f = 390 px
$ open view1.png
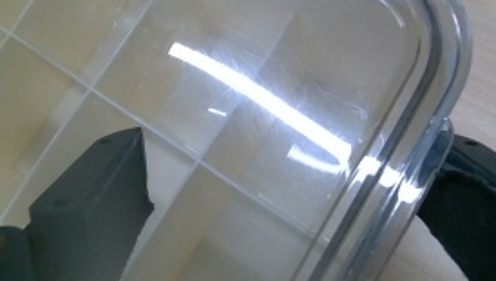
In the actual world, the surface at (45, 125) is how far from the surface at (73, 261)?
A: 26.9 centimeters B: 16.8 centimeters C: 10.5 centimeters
B
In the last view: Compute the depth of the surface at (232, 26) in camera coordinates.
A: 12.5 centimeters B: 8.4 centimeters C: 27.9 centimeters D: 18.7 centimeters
D
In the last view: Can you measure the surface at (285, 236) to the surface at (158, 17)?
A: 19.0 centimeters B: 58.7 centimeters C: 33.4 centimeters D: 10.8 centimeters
D
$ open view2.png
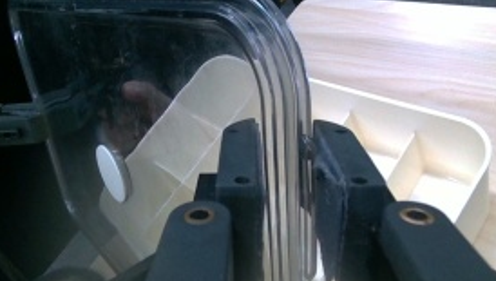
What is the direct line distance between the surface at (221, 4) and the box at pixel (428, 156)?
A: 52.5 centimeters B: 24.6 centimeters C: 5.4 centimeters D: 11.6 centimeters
B
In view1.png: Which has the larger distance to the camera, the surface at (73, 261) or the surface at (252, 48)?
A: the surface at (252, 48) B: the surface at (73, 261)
A
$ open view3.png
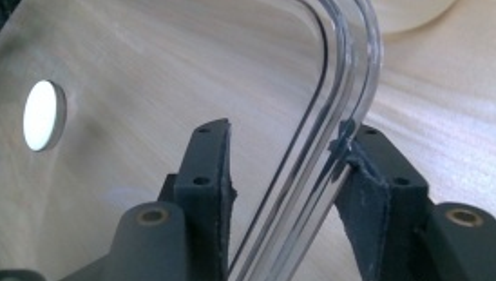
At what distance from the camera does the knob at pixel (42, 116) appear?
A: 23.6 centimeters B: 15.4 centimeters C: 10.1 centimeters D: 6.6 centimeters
A
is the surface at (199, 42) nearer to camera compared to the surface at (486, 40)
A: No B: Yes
A
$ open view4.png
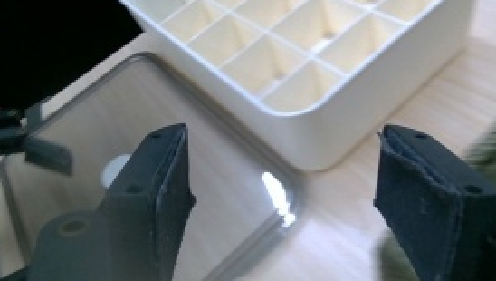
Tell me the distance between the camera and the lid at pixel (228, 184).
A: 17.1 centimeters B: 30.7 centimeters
B
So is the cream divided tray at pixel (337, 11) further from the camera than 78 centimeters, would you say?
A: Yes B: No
B
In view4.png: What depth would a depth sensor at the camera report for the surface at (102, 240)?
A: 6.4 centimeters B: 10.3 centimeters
A
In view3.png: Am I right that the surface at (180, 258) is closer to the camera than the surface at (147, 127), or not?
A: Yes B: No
A
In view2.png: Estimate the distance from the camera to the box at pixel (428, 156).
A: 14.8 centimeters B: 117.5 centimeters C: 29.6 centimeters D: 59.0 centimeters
C
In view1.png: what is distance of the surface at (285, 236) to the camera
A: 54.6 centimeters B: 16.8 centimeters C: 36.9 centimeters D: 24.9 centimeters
B
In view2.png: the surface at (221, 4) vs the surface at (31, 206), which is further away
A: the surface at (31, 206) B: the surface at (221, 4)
A
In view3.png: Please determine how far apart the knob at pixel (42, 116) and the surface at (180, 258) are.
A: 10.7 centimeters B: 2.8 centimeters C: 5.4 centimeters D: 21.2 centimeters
D
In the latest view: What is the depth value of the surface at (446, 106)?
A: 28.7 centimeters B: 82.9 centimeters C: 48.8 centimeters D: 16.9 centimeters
A
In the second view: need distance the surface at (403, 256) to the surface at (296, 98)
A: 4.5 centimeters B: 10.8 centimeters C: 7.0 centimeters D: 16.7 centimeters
A
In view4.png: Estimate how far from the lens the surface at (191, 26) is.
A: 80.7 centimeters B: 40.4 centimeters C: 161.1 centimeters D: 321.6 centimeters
B
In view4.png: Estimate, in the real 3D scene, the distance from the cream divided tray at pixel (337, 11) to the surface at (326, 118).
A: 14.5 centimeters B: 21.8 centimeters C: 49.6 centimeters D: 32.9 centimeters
A
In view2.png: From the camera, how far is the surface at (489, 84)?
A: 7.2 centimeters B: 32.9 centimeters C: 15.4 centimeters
B
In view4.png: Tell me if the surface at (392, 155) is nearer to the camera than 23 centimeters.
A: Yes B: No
A
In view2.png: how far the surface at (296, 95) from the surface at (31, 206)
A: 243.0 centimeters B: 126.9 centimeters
B
